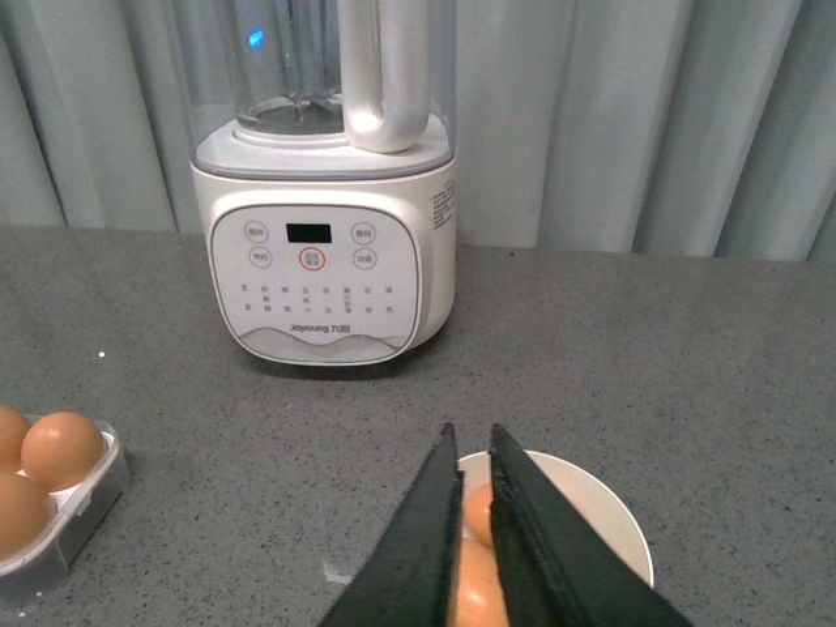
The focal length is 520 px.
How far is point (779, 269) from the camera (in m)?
0.588
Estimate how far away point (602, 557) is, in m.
0.067
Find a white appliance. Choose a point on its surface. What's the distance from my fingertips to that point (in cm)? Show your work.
Where the fingertips would meet: at (459, 437), depth ≈ 10.0 cm
White appliance: at (323, 156), depth ≈ 35.1 cm
Ahead = object depth - fingertip depth = 35.1 - 10.0 = 25.1 cm
Right of the fingertips ≈ -7.2 cm
Down from the fingertips ≈ -13.4 cm
Straight-line distance = sqrt(ahead^2 + right^2 + down^2) = sqrt(25.1^2 + (-7.2)^2 + (-13.4)^2) = 29.3 cm
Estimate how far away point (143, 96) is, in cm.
58.5
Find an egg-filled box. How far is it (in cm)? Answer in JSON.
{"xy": [30, 574], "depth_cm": 26.8}
